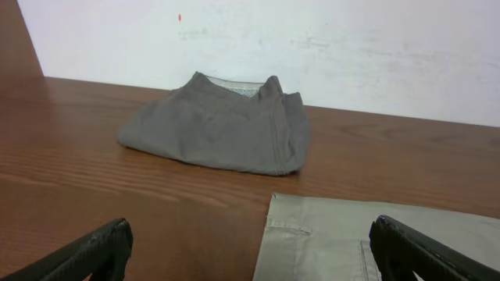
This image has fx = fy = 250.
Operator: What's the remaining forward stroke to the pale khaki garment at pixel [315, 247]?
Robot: 13.2cm along the approach axis.
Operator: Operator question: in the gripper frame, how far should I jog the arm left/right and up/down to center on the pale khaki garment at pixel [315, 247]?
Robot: Move the gripper 7.1cm to the right and 15.9cm down.
